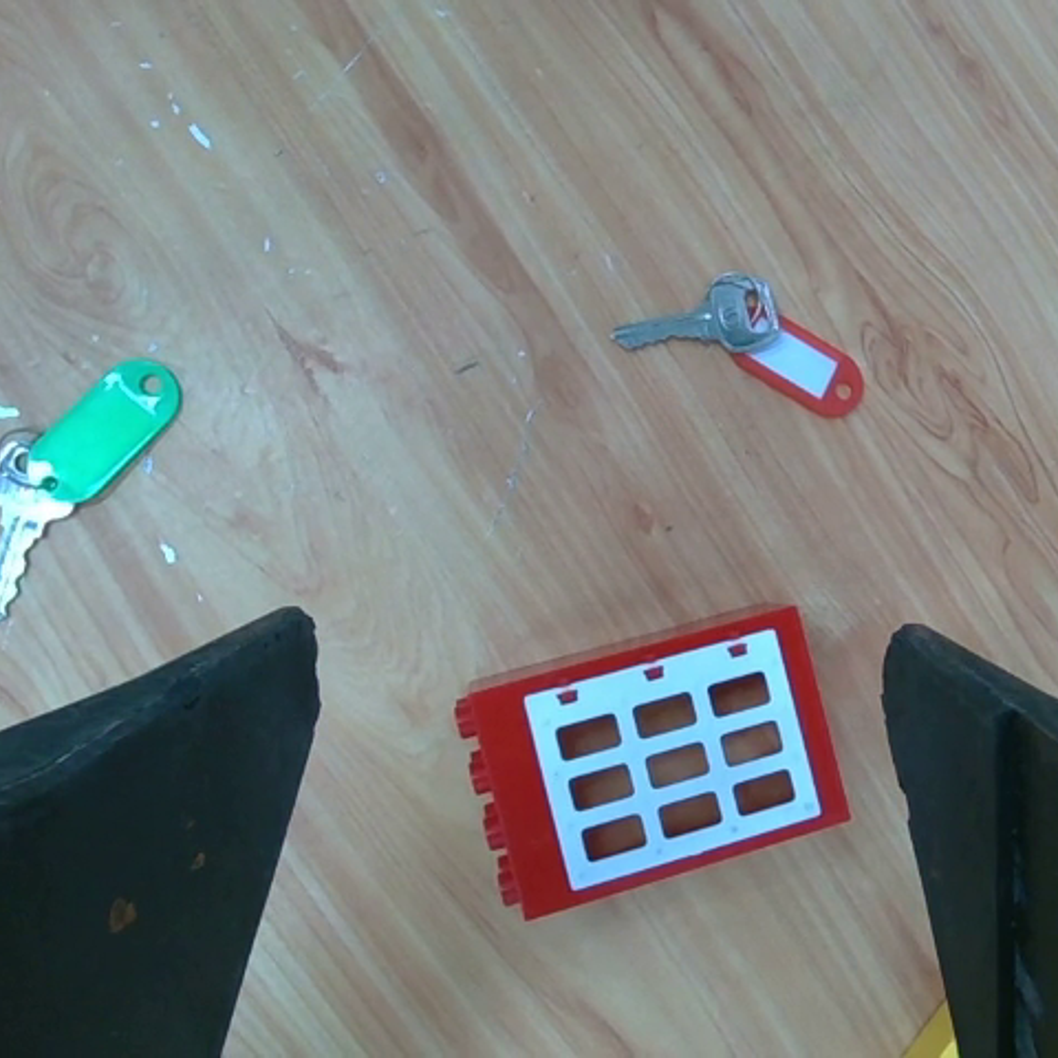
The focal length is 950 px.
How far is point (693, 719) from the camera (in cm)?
26.4
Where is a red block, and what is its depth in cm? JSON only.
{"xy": [655, 770], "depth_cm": 26.1}
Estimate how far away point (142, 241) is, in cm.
27.8
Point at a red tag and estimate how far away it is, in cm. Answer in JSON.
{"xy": [812, 373], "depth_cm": 30.5}
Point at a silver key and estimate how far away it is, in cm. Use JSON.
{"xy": [732, 320], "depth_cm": 29.9}
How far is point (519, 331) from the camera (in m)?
0.294
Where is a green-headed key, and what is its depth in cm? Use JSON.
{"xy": [98, 439], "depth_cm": 27.0}
